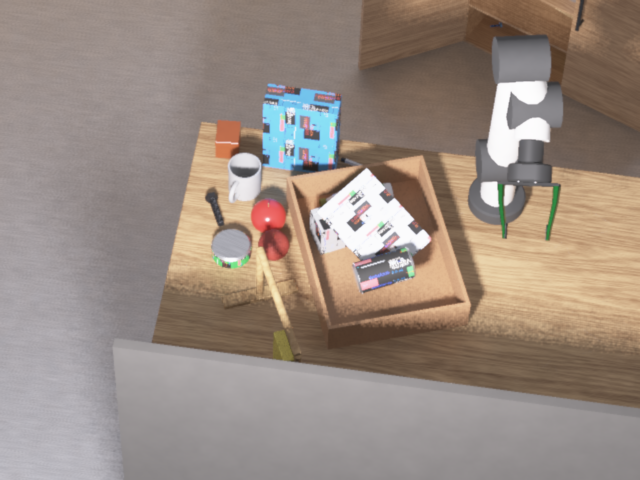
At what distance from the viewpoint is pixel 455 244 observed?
4.78 m

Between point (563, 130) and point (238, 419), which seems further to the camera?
point (563, 130)

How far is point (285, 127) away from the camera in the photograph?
15.640ft

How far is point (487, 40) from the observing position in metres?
6.24

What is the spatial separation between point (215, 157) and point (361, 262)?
19.21 inches

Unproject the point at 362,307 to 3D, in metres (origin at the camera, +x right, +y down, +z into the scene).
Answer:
(0.089, 0.141, 4.668)

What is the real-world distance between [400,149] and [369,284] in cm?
45.0

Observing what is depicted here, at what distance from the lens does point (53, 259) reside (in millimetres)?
5762

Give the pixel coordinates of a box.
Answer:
(301,129)

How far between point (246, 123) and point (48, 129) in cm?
53.4

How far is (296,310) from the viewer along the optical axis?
15.298ft

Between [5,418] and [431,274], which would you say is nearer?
[431,274]

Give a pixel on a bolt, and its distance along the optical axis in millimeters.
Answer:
(215, 207), 4792 millimeters

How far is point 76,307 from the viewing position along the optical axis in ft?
18.62

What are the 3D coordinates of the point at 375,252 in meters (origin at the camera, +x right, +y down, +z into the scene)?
(0.116, 0.026, 4.661)

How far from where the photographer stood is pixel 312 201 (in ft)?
15.85

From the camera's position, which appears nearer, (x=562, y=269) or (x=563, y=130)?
(x=562, y=269)

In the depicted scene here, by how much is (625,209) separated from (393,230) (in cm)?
54.0

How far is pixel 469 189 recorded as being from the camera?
4.82m
